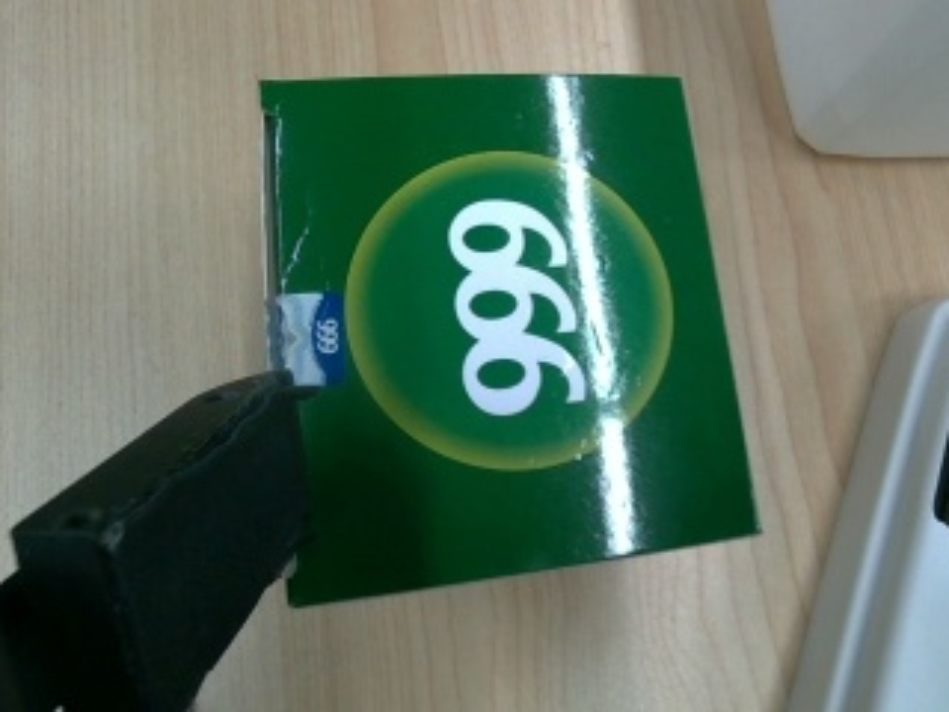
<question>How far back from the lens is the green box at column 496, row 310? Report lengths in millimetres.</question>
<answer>It's 106 mm away.</answer>
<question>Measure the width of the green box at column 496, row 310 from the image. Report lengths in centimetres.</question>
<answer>roughly 7.3 cm</answer>
